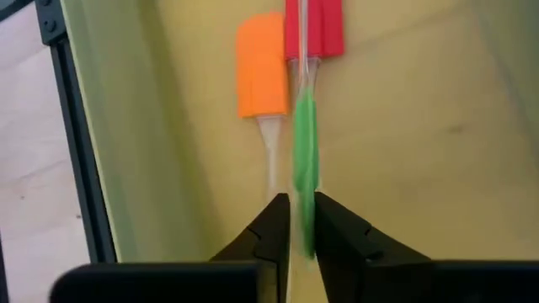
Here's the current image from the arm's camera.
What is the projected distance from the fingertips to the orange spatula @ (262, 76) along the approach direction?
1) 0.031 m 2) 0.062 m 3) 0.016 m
2) 0.062 m
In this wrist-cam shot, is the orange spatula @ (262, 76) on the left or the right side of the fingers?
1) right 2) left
2) left
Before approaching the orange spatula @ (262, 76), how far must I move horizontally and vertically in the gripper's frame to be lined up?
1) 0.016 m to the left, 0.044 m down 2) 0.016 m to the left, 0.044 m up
2) 0.016 m to the left, 0.044 m up
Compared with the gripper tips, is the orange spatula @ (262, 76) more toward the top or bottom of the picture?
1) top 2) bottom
1) top
